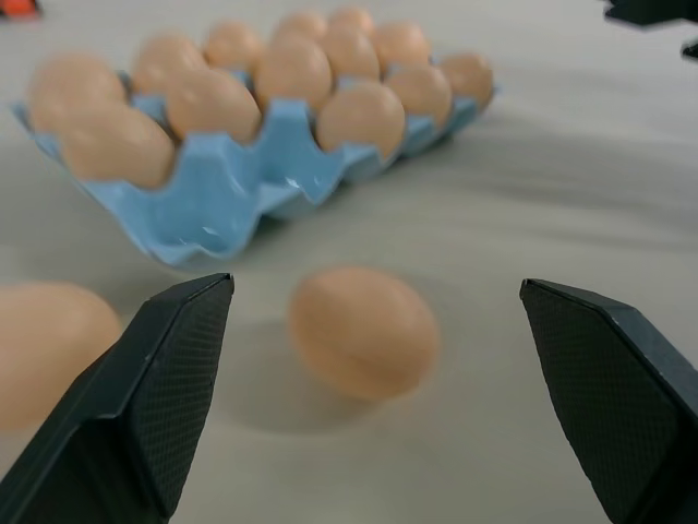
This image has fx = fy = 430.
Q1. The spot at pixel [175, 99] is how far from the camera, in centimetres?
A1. Roughly 19.5 cm.

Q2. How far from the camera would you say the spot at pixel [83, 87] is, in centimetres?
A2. Roughly 19.7 cm.

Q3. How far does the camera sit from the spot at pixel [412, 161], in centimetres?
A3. Roughly 24.9 cm.

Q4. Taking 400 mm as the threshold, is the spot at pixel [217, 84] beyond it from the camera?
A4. No.

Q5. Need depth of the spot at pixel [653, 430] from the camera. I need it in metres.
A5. Roughly 0.060 m.

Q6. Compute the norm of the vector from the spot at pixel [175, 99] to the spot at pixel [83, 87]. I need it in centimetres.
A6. Roughly 4.4 cm.

